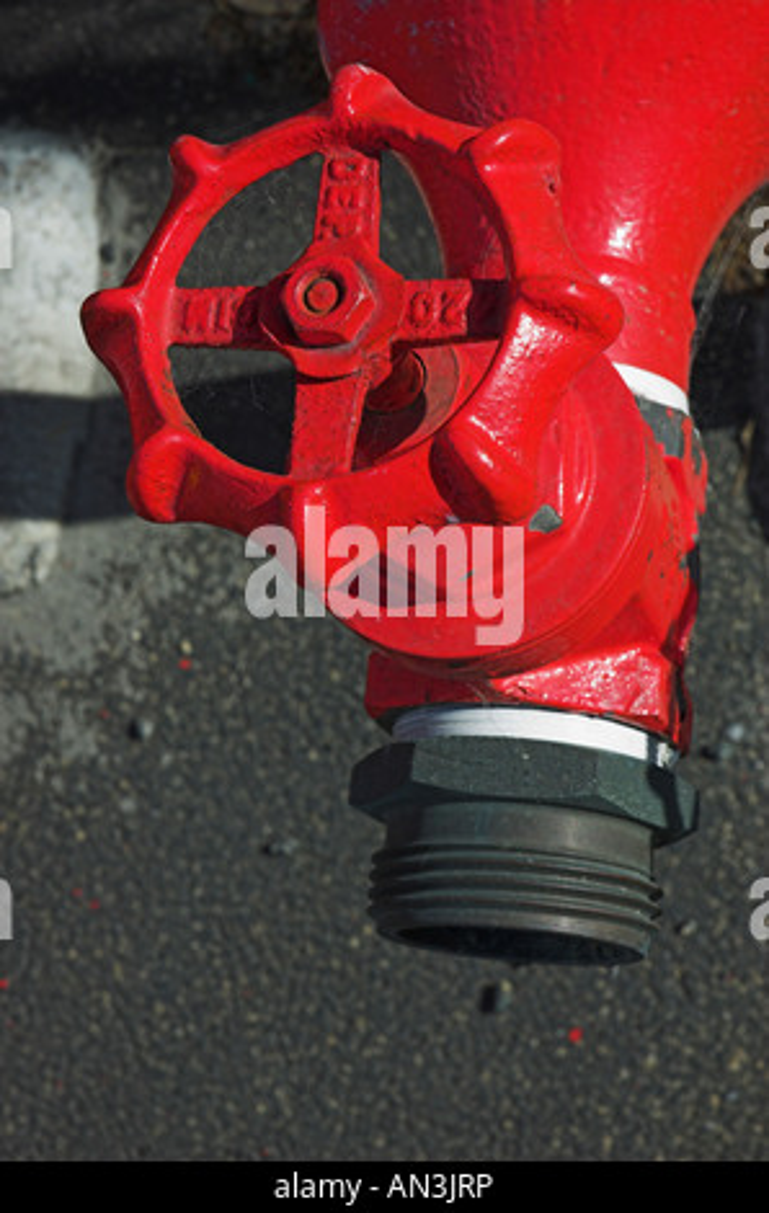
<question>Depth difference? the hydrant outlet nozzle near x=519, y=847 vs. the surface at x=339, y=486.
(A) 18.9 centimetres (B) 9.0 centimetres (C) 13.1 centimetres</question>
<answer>(B) 9.0 centimetres</answer>
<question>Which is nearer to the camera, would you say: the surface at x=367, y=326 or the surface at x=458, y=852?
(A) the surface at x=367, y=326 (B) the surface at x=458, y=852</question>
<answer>(A) the surface at x=367, y=326</answer>
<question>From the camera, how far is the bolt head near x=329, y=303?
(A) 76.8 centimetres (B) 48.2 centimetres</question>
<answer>(B) 48.2 centimetres</answer>
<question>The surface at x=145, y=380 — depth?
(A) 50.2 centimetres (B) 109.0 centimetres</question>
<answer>(A) 50.2 centimetres</answer>
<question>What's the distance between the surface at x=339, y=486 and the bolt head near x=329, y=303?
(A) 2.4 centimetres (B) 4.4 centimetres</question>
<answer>(B) 4.4 centimetres</answer>
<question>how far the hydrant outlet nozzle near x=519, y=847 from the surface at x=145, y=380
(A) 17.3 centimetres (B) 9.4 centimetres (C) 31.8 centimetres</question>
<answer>(A) 17.3 centimetres</answer>
